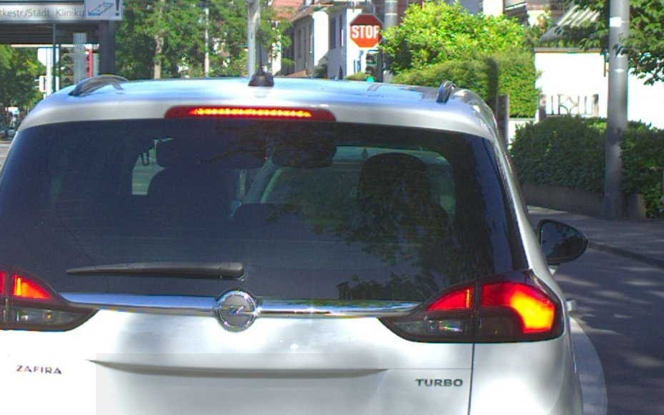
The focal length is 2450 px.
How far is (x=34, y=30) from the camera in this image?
116 feet

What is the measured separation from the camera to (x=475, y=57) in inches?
2255

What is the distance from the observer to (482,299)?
6.22 meters

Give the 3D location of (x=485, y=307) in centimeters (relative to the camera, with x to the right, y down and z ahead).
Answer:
(39, 25, 627)

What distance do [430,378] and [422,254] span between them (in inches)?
12.7

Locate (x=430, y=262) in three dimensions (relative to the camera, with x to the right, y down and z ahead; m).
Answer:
(0.25, 0.14, 6.27)

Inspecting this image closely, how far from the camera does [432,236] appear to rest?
248 inches

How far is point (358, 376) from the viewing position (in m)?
6.23

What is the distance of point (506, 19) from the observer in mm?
59744

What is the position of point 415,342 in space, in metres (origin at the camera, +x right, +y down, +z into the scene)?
(0.21, 0.34, 6.32)

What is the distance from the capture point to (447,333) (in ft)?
20.4

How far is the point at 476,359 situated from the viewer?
6.28 meters

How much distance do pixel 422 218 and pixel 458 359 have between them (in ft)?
1.22

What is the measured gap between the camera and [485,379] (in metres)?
6.27
